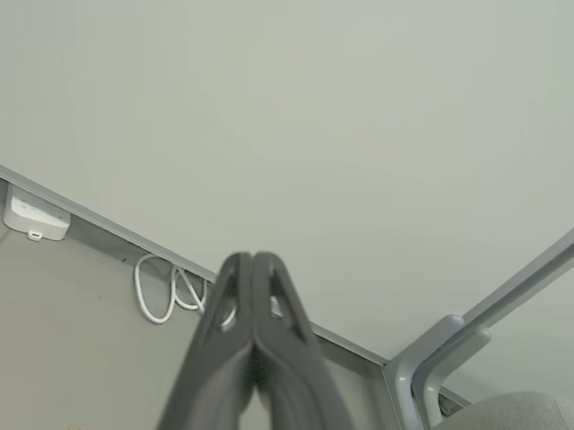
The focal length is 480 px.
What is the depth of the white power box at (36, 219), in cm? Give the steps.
Real span: about 9.6 cm
Opposite edges: (5, 204), (65, 233)
Apparent span = sqrt((65 - 5)^2 + (233 - 204)^2) = 67 px
Distance from the camera = focal length * real span / apparent span = 480 * 9.6 / 67 = 68.8 cm
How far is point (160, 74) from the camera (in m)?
0.625
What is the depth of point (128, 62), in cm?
61.6
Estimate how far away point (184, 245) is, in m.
0.781
